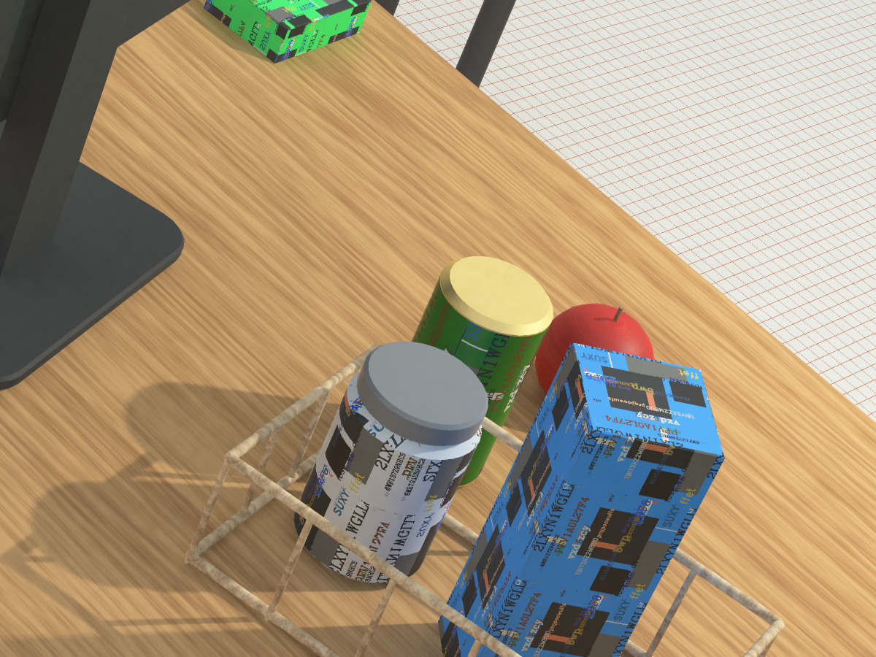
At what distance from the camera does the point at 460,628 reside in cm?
155.0

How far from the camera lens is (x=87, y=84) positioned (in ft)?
5.337

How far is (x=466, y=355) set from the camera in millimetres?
1616

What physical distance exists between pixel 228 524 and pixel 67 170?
234 mm

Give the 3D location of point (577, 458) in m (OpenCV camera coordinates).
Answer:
(0.067, 0.063, 1.434)

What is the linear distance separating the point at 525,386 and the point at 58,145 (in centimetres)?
32.7

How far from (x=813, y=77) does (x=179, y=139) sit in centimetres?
179.4

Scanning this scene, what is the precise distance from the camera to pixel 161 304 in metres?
1.721

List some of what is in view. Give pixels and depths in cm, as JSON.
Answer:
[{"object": "jar", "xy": [394, 458], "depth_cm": 153.4}]

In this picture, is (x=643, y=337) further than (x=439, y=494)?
Yes

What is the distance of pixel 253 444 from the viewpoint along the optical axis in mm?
1528

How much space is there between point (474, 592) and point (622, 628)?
0.082m

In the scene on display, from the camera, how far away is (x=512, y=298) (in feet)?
5.337

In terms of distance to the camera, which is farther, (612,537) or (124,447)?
(124,447)

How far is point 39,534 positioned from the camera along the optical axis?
5.034 ft

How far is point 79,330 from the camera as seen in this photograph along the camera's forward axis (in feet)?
5.458

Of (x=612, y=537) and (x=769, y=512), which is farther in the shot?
(x=769, y=512)

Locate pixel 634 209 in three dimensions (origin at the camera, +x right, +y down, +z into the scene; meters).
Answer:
(0.209, -0.126, 3.168)
